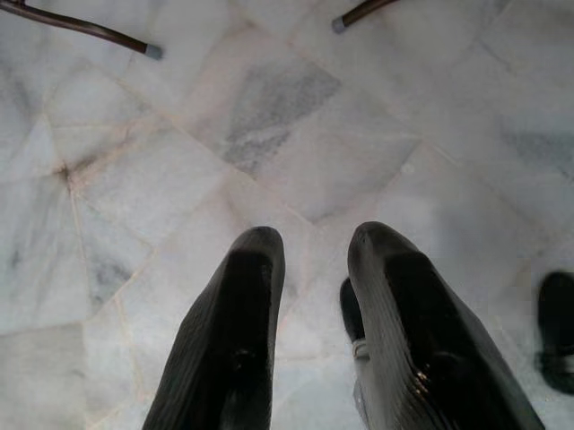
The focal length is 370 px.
**Please tell me the depth of point <48, 186> as seen from the camera. No need to be exact. Spell it out.**
Seventy-eight centimetres

**Please tell me the depth of point <334, 318> as seen from the camera. No need to be exact. Spell it out.**
Sixty-six centimetres

**Please tell me the depth of point <411, 194> as seen from the camera. No need to be exact. Spell it out.**
Sixty-five centimetres

**Please tell me the depth of point <67, 307> as seen from the camera. No need to be exact. Spell it out.**
Seventy-five centimetres

**Please tell me the depth of point <334, 382> as seen from the camera. No need to be exact. Spell it out.**
Sixty-five centimetres

**Please tell me the depth of point <509, 156> as seen from the camera. No need to be exact. Spell it out.**
Sixty-three centimetres

**Point <158, 353> is how far from the camera? No need to be exact. Spell it out.**
Seventy-one centimetres

